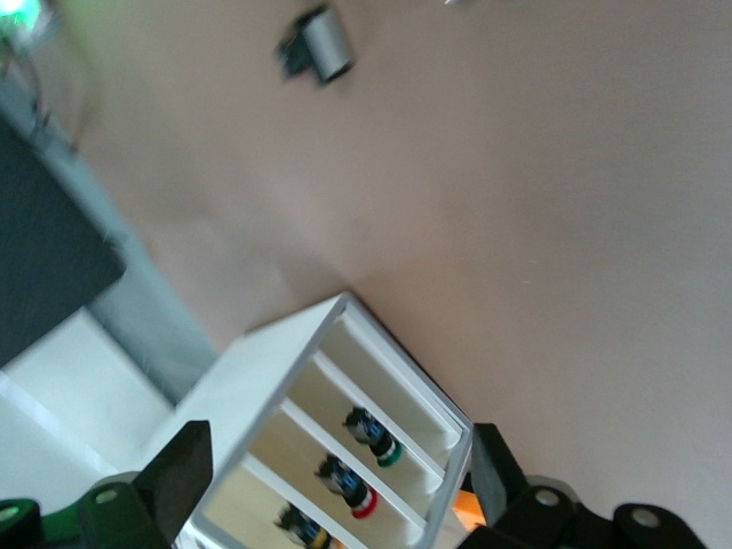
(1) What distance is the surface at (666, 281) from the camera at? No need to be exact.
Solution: 342 mm from the camera.
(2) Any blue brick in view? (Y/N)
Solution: N
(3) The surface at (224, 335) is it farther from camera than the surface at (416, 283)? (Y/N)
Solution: Y
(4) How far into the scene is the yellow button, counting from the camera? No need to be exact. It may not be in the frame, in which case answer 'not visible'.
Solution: 459 mm.
